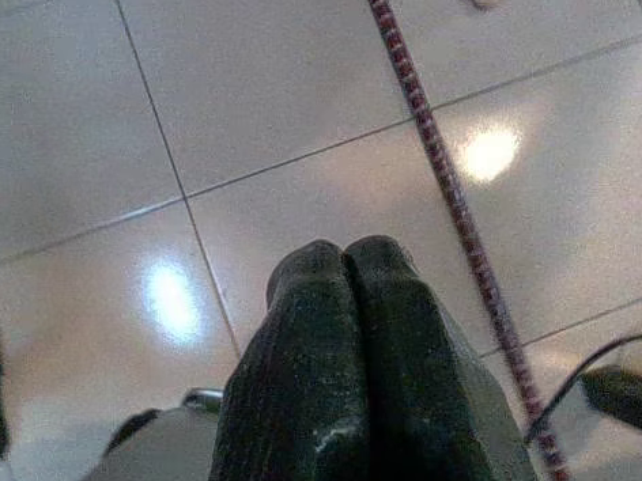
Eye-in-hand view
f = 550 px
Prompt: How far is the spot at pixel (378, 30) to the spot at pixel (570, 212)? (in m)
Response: It's about 0.328 m.

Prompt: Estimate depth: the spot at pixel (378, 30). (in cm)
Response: Estimated at 67.7 cm.

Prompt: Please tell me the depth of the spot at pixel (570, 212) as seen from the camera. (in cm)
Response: Approximately 68.6 cm.

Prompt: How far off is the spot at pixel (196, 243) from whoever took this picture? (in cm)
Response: Around 65.0 cm.

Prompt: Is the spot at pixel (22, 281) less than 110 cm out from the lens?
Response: Yes

